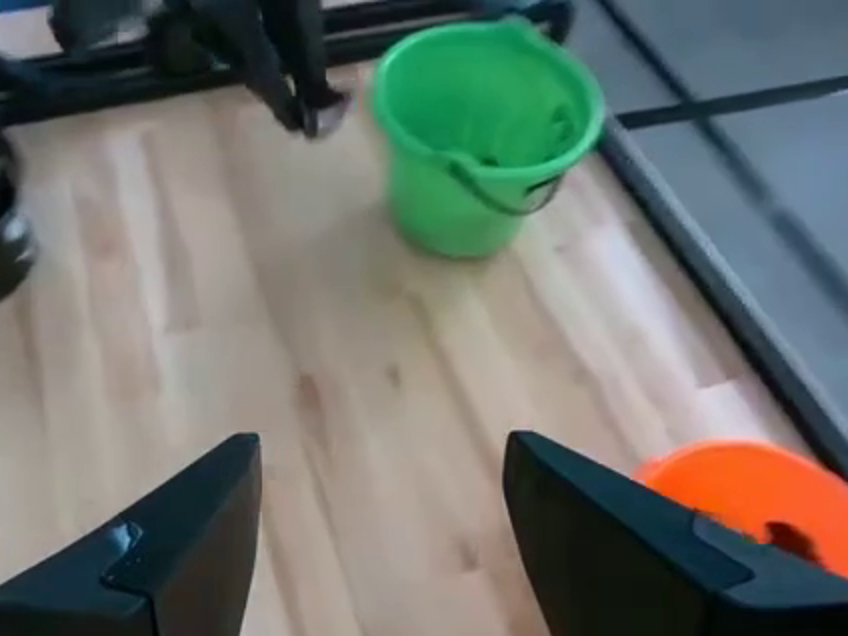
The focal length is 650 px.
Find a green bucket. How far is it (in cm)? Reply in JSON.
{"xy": [487, 99], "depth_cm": 55.2}
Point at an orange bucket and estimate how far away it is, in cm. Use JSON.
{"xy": [753, 487], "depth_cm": 37.4}
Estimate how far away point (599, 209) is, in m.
0.60
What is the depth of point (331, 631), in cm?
41.1
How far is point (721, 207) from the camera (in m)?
1.76
